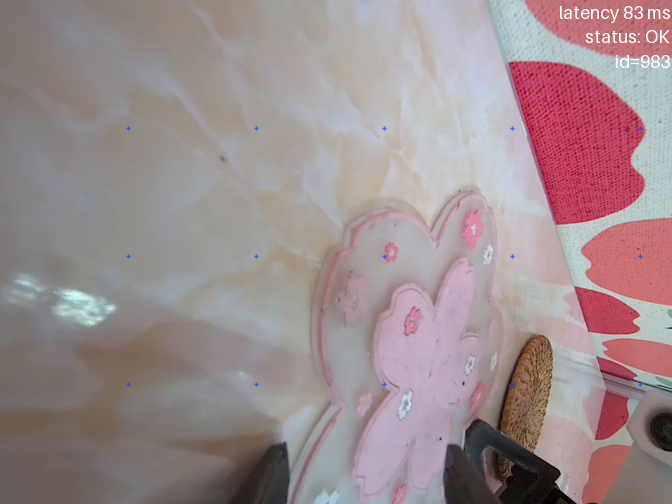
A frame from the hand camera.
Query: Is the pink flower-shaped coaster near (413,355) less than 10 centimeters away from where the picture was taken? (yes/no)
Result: no
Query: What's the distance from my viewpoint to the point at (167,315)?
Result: About 7.4 centimeters from the camera.
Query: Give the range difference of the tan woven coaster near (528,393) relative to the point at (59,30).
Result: 19.1 centimeters farther.
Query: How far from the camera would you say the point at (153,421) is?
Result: The camera is 7.5 centimeters from the point at (153,421).
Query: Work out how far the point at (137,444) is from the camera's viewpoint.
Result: Around 7.3 centimeters.
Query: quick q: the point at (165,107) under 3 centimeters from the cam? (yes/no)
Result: no
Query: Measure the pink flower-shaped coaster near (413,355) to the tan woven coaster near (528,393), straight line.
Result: Around 16.9 centimeters.
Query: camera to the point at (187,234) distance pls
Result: Around 7.5 centimeters.
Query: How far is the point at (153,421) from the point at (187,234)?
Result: Roughly 3.7 centimeters.
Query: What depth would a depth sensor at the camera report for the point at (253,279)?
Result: Its depth is about 8.6 centimeters.
